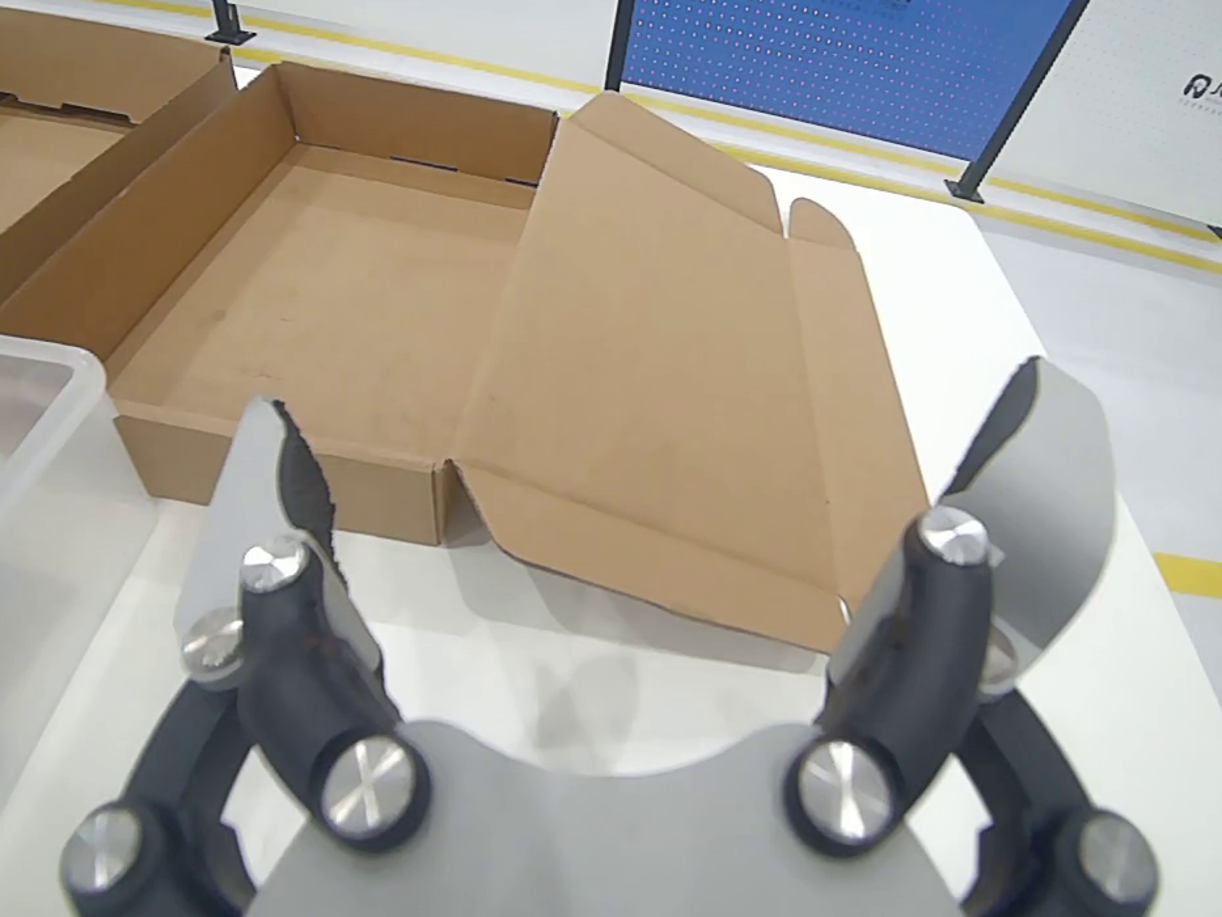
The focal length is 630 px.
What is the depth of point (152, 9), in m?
2.292
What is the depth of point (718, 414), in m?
0.348
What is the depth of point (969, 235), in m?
0.585
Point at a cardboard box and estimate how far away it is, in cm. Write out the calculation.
Position in the image: (656, 392)
Edge pixels: (85, 224), (902, 415)
Size in pixels = sqrt((902 - 85)**2 + (415 - 224)**2) = 839 px
True size ~ 48.1 cm
Distance = focal length * true size / size in pixels = 630 * 48.1 / 839 = 36.1 cm
